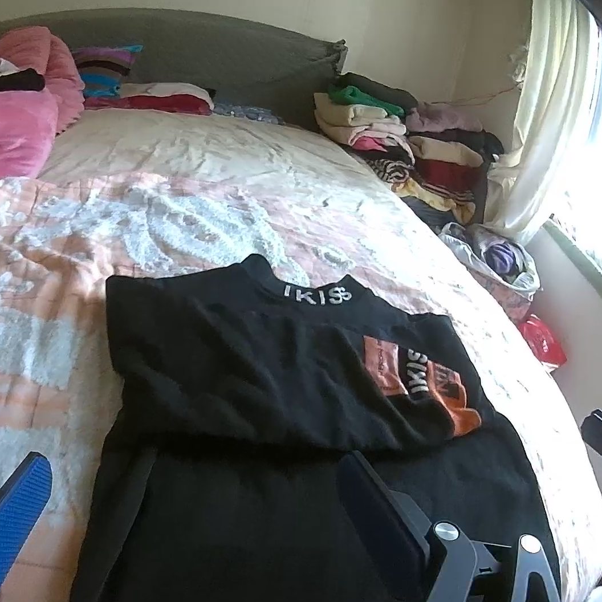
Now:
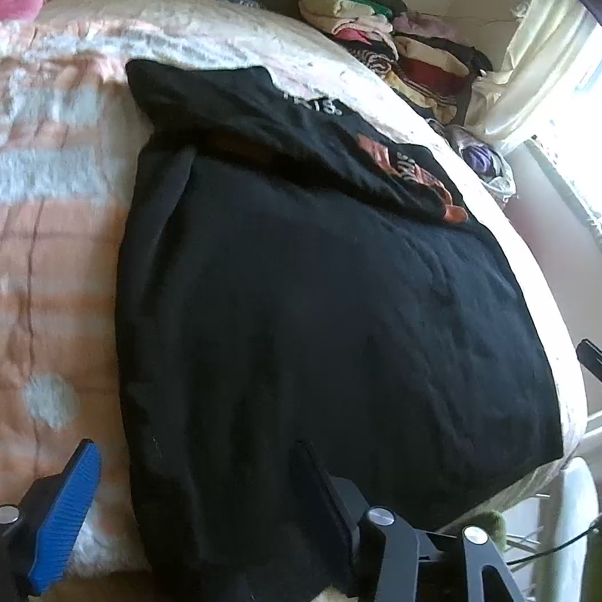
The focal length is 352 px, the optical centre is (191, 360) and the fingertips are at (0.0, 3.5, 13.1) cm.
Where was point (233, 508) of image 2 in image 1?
out of view
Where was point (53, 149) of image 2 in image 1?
[22, 429]
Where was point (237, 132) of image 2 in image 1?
[201, 432]
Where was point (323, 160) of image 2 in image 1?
[304, 434]
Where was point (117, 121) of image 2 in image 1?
[90, 375]
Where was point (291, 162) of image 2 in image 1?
[266, 447]
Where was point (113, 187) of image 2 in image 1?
[73, 496]
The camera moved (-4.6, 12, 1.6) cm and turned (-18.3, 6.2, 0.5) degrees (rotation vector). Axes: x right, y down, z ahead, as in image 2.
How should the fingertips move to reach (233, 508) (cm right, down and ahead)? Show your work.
In image 1: out of view, so can't triangulate
Estimated depth ≈ 12.8 cm
Right of the camera ≈ 1.6 cm
Down from the camera ≈ 5.8 cm
From the fingertips = (right, down, depth) - fingertips = (1.6, 5.8, 12.8) - (0.0, 3.5, 13.1) = (1.6, 2.3, -0.3) cm
If I closed now, would that point be between the fingertips? no
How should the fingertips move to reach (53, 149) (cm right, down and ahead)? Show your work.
In image 1: (22, 429)
Lens distortion: too large to triangulate
Estimated depth ≈ 19.1 cm
Right of the camera ≈ -9.2 cm
Down from the camera ≈ -14.1 cm
From the fingertips = (right, down, depth) - fingertips = (-9.2, -14.1, 19.1) - (0.0, 3.5, 13.1) = (-9.2, -17.6, 6.0) cm
If I closed now, would that point be between the fingertips? no
